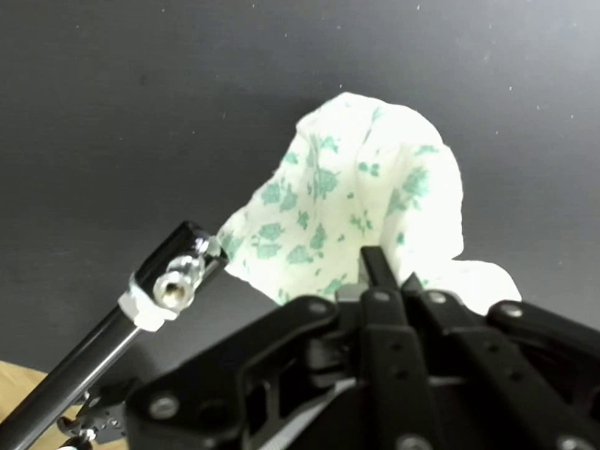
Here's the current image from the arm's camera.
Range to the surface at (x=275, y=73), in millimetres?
338 mm.
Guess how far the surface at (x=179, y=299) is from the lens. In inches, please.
7.3 in.
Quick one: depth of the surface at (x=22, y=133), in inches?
15.0 in.
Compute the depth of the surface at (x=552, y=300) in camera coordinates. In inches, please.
15.4 in.
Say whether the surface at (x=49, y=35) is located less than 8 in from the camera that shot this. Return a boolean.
False
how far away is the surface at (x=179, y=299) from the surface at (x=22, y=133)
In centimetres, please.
28.8 cm.
